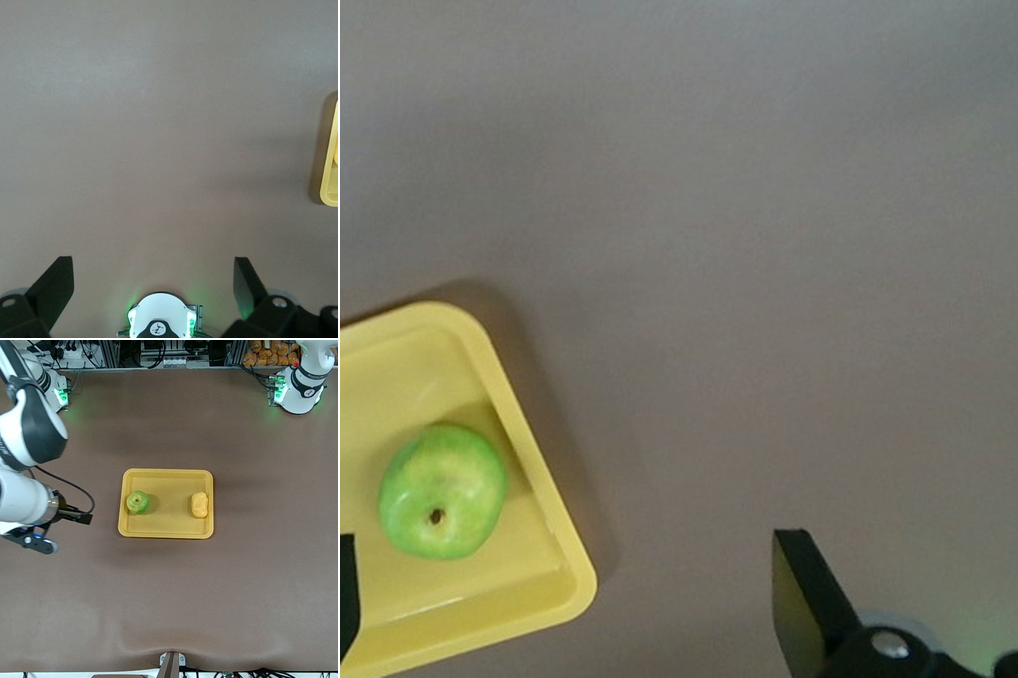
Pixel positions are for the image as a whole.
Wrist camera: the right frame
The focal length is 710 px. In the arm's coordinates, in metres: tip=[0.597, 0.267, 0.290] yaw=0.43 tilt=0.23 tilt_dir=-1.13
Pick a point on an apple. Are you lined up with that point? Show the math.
Apple: at (446, 491)
Spot straight below the gripper: (587, 225)
Offset right in the image: about -0.086 m
Offset up in the image: about -0.145 m
Image right, in the arm's axes = (cos(yaw), sin(yaw)) = (cos(0.43), sin(0.43)) = (0.909, 0.417)
Image up, in the arm's axes = (-sin(yaw), cos(yaw)) = (-0.417, 0.909)
Move = offset right * image right + offset up * image up = -0.086 * (0.909, 0.417) + (-0.145) * (-0.417, 0.909) = (-0.018, -0.168) m
New position = tip + move = (0.597, 0.267) + (-0.018, -0.168) = (0.579, 0.099) m
Distance to move = sqrt((-0.018)^2 + (-0.168)^2) = 0.169 m
Lined up (within 0.02 m)? 0.169 >= 0.02, so no
